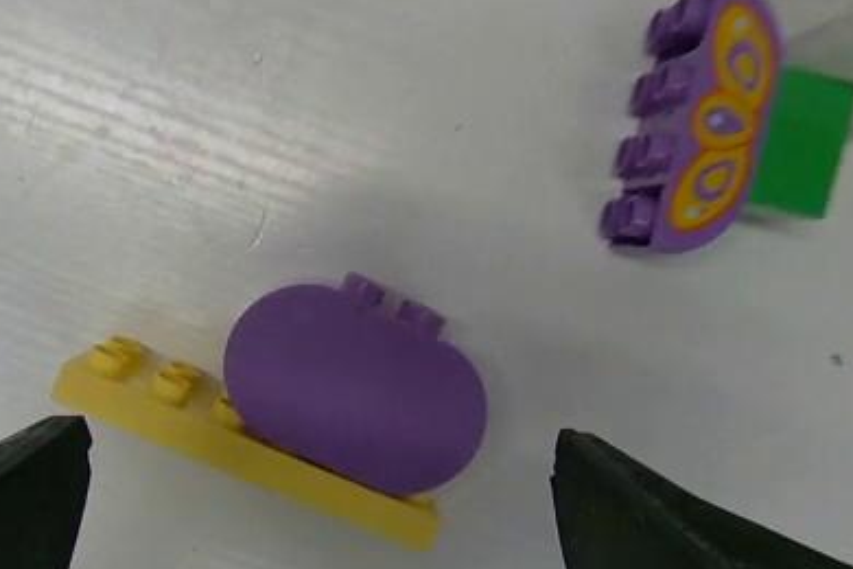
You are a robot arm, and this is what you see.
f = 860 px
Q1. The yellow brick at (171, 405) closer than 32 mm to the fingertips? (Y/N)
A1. N

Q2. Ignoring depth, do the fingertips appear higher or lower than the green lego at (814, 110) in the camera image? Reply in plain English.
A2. The fingertips are lower in the camera image.

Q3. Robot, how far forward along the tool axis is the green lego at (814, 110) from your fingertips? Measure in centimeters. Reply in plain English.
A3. In the pointing direction, the distance still to close between the jaws and the green lego at (814, 110) is 8.2 cm.

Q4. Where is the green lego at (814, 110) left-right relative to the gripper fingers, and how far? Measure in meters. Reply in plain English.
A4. To be in line with the green lego at (814, 110), the fingertips should slide 0.110 m to the right.

